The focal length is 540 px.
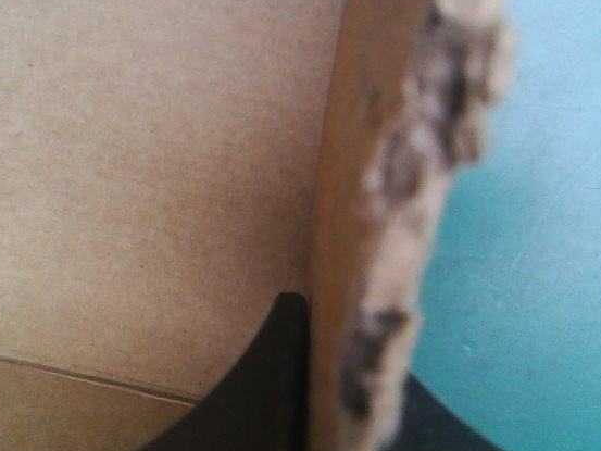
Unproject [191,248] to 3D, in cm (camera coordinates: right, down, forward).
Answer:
(-3.0, 0.6, 14.8)

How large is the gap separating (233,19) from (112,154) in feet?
0.157

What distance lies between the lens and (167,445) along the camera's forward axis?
0.220 feet

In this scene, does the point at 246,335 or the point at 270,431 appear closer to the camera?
the point at 270,431

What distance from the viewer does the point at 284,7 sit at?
0.124 metres

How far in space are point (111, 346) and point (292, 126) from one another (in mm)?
84

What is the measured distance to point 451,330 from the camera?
0.492 feet

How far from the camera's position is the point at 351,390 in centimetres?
8.3

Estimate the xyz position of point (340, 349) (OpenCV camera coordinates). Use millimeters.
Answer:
(7, 21, 95)

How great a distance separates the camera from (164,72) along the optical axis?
133mm

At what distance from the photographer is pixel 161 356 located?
0.525ft

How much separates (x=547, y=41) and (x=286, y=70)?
0.062 meters

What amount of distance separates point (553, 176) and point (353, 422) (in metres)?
0.090

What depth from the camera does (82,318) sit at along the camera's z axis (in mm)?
159

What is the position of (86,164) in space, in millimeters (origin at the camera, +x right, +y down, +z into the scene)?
(-57, -16, 144)

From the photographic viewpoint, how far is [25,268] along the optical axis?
0.157 metres

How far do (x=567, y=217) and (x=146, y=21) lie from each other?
0.116 m

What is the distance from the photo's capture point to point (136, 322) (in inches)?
6.19

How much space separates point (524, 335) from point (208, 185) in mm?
94

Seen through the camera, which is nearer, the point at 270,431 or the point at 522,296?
the point at 270,431

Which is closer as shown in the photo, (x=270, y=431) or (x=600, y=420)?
(x=270, y=431)
